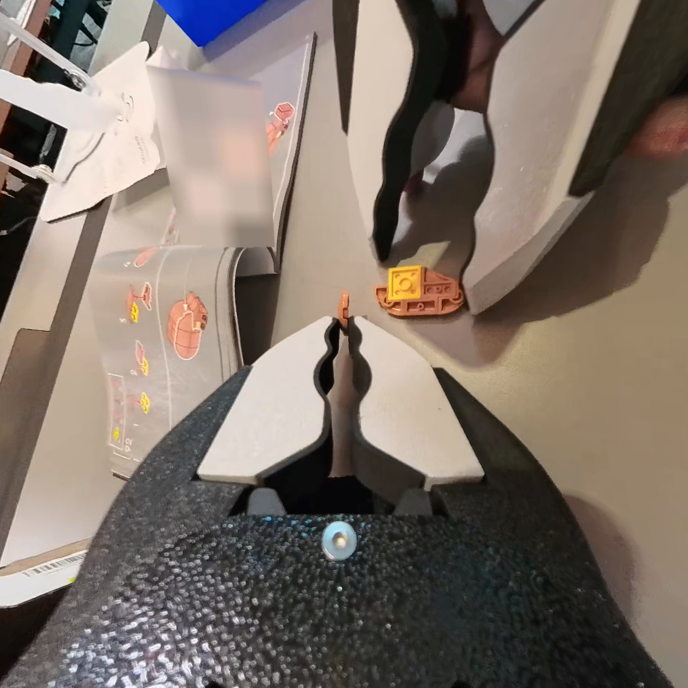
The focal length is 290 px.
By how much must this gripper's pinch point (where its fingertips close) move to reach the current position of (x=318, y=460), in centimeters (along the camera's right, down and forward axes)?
(-0.6, 3.9, -7.2)

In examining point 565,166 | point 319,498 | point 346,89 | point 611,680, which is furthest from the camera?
point 319,498

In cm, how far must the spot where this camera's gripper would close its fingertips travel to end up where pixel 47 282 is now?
40.4

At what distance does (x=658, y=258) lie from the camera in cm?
10.8

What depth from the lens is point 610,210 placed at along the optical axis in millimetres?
117

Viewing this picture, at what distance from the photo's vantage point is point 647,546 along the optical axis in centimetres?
9.4

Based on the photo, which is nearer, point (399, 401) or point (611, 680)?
point (611, 680)

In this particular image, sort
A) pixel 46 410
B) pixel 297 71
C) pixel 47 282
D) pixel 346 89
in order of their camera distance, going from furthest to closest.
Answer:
pixel 47 282, pixel 46 410, pixel 297 71, pixel 346 89

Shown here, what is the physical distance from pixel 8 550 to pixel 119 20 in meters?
0.676

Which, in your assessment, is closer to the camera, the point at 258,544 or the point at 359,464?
the point at 258,544

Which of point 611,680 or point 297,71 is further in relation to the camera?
point 297,71

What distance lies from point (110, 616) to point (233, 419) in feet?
0.130

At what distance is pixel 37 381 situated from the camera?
298 mm

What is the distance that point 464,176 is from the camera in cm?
14.7

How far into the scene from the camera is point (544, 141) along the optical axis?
73mm

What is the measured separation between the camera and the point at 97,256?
0.299m

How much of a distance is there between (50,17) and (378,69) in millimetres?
2154

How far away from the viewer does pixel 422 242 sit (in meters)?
0.150

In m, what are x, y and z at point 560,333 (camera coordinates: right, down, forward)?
(0.087, -0.004, 0.116)

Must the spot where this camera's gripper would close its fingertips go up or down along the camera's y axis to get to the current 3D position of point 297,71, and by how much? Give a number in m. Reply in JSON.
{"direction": "up", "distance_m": 0.195}

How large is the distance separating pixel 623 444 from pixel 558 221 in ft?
0.270

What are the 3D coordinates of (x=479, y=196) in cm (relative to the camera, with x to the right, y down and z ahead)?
(6.7, -7.2, 14.2)

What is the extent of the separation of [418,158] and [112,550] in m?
0.167

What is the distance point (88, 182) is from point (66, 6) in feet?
5.877

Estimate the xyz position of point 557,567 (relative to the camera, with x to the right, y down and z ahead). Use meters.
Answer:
(0.037, 0.038, 0.049)

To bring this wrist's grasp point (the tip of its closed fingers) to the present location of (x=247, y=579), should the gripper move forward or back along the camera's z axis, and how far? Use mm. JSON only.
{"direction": "back", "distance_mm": 99}

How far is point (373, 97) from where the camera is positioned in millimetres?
103
